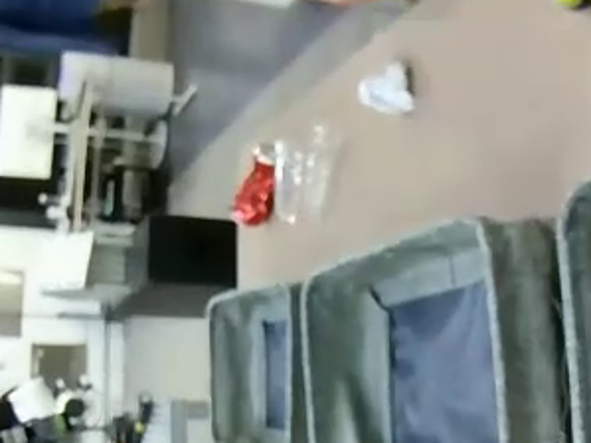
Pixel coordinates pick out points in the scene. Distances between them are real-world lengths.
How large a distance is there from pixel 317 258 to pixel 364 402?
0.810ft

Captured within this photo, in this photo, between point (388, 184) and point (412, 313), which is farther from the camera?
point (388, 184)

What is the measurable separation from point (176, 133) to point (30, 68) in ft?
5.683

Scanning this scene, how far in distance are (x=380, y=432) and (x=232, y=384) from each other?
38.3 centimetres

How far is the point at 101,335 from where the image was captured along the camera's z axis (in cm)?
554.1

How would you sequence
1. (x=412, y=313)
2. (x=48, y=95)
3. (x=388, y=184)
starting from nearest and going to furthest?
1. (x=412, y=313)
2. (x=388, y=184)
3. (x=48, y=95)

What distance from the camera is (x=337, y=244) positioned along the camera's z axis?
88.1cm

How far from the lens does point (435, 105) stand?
70.7cm

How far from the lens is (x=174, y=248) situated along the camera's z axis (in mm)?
2801

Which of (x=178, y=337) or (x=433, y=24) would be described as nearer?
(x=433, y=24)

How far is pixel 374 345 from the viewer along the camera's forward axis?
2.419ft

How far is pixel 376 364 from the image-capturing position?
73.3 centimetres

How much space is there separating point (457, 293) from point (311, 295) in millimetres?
160

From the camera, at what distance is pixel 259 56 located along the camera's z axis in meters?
4.009

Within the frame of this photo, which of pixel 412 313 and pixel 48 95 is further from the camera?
pixel 48 95

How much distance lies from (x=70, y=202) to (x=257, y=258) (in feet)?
11.974

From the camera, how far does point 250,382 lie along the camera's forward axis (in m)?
1.053

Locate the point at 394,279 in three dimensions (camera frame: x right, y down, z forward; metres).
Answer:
(0.099, 0.058, 0.719)

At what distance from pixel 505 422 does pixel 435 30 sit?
417 mm

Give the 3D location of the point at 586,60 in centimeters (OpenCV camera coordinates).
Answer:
(22.3, -12.8, 52.0)

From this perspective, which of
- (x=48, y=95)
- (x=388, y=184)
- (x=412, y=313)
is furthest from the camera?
(x=48, y=95)

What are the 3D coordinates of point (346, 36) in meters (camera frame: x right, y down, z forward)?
(0.220, -0.803, 3.063)

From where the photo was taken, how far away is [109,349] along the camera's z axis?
538.4 centimetres
